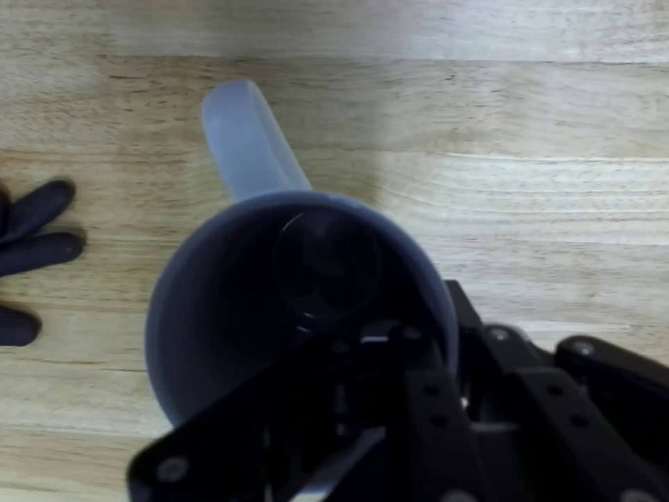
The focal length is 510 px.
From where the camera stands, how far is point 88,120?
12.41 inches

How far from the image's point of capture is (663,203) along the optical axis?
0.30m

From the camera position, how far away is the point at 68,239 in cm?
32.2

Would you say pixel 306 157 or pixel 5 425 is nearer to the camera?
pixel 306 157

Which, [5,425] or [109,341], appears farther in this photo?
[5,425]

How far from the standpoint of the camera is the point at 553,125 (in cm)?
29.4

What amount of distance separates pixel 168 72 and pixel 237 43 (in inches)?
1.78

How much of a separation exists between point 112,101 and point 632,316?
34.6 cm

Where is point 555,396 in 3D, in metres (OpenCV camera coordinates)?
(0.042, 0.027, 0.096)

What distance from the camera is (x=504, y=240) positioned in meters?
0.31

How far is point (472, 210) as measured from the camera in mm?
309

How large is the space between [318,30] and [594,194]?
0.614 ft

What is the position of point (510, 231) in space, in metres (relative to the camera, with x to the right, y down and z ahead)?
(0.107, -0.012, 0.310)

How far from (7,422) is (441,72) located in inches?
15.11

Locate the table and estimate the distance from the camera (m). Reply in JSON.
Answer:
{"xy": [585, 201], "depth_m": 0.303}

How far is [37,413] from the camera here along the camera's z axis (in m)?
0.37

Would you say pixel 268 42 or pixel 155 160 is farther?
pixel 155 160

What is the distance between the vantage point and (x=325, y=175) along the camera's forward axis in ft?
1.02
